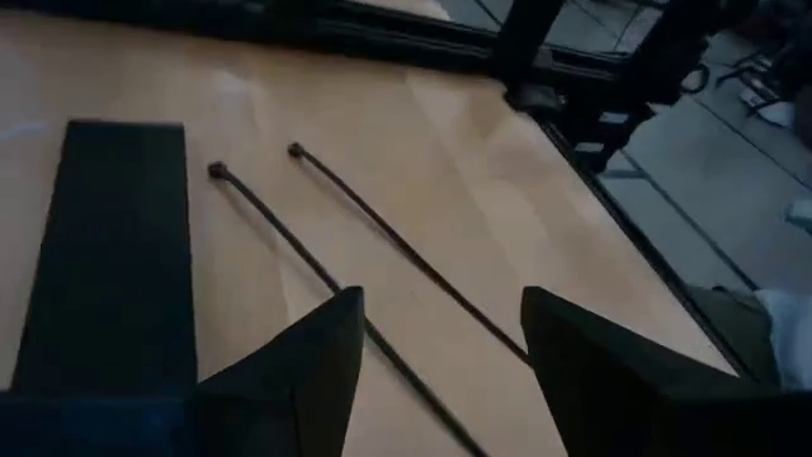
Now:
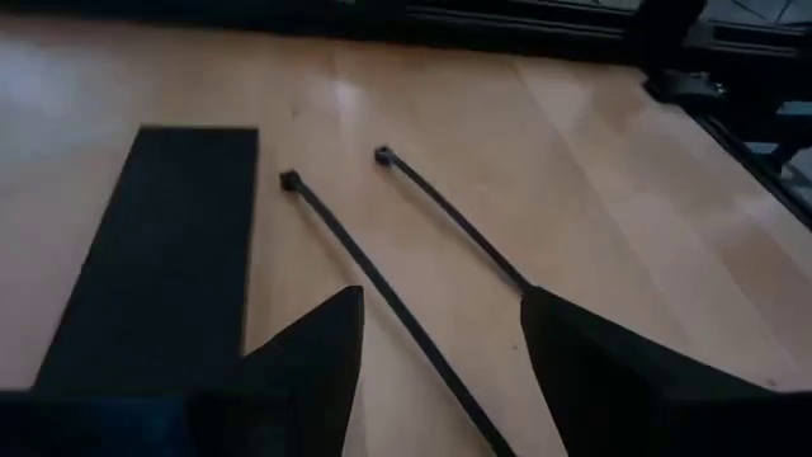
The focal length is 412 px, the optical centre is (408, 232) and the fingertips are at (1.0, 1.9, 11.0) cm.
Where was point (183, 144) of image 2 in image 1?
[117, 137]
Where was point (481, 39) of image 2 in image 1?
[374, 50]
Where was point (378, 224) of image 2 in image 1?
[297, 206]
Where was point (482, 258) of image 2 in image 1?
[381, 234]
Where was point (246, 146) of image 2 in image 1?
[176, 144]
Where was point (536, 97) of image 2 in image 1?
[420, 102]
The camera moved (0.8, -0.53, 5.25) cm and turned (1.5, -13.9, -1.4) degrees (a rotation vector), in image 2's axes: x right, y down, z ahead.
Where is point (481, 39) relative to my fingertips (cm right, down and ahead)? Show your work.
Same point in image 1: (374, 50)
Lens distortion: small
Without the rotation = (374, 50) rotated by (-1.5, 13.9, 1.4) degrees = (479, 61)
Disparity in y = 61 - 39 = 22 px
Pixels from centre = 61 - 232 = -171 px
Depth = (focal length · move down - pixels from centre · move ahead) / disparity = (412 · (-0.53) - (-171) · 5.25) / 22 = (-218.36 - (-897.75)) / 22 = 679.39 / 22 = 30.9 cm
Right of the camera = (x - centre x) · depth / focal length = (481 - 408) · 30.9 / 412 = 5.5 cm
Down from the camera = (y - centre y) · depth / focal length = (39 - 232) · 30.9 / 412 = -14.5 cm
Offset = (right, down, depth) - fingertips = (5.5, -14.5, 30.9) - (1.0, 1.9, 11.0) = (4.5, -16.4, 19.9) cm
Between the fingers? no
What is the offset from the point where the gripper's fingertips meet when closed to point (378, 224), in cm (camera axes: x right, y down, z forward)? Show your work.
Same point in image 1: (297, 206)
Lens distortion: small
Without the rotation = (297, 206) rotated by (-1.5, 13.9, 1.4) degrees = (400, 216)
Disparity in x = 400 - 378 = 22 px
Pixels from centre = 400 - 408 = -8 px
Depth = (focal length · move right - pixels from centre · move ahead) / disparity = (412 · 0.8 - (-8) · 5.25) / 22 = (329.6 - (-42)) / 22 = 371.6 / 22 = 16.9 cm
Right of the camera = (x - centre x) · depth / focal length = (378 - 408) · 16.9 / 412 = -1.2 cm
Down from the camera = (y - centre y) · depth / focal length = (224 - 232) · 16.9 / 412 = -0.3 cm
Offset = (right, down, depth) - fingertips = (-1.2, -0.3, 16.9) - (1.0, 1.9, 11.0) = (-2.2, -2.2, 5.9) cm
Between the fingers? no
